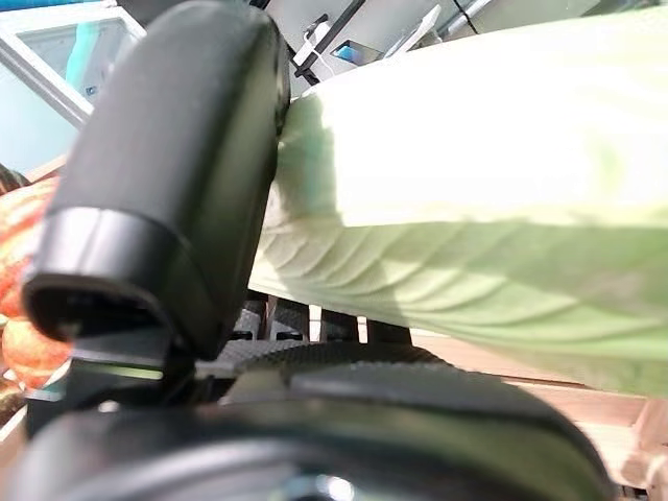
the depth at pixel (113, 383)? 0.050 metres
